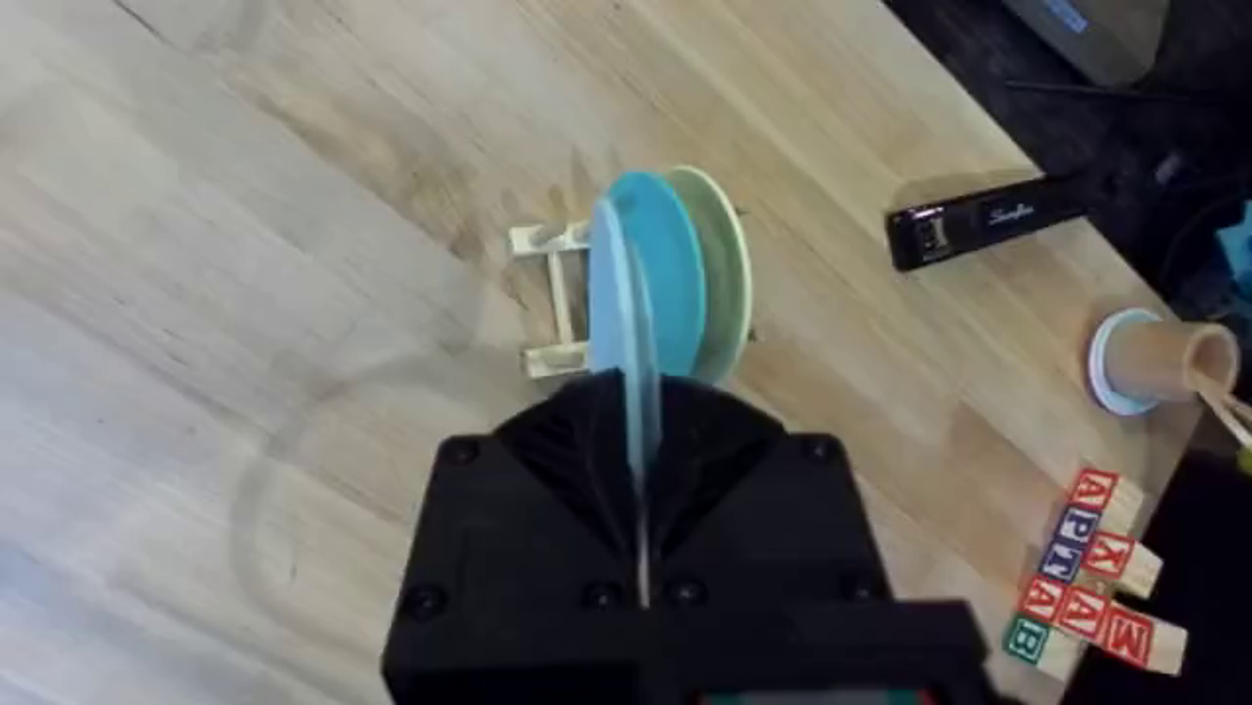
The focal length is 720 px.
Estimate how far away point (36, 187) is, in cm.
33.2
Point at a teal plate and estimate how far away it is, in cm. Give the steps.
Location: (658, 228)
Edge pixels: (641, 173), (696, 365)
Apparent size = √((696 - 641)² + (365 - 173)²) = 200 px
Real size ≈ 9.7 cm
Distance = focal length × real size / apparent size = 720 × 9.7 / 200 = 34.9 cm
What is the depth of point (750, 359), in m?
0.455
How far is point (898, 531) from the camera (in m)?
0.493
